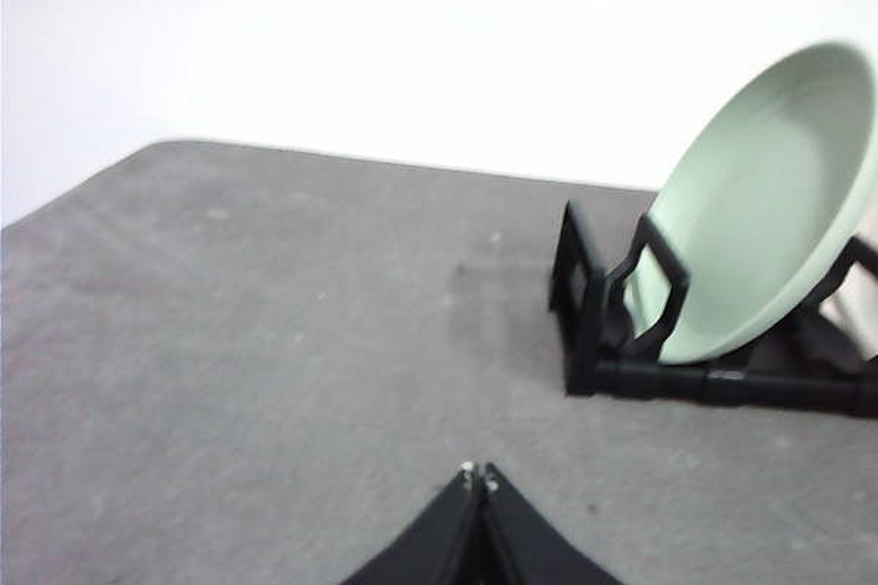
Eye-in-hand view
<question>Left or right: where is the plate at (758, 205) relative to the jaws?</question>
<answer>Right, I think.</answer>
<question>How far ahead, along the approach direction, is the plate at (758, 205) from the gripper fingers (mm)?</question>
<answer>About 297 millimetres, forward only.</answer>
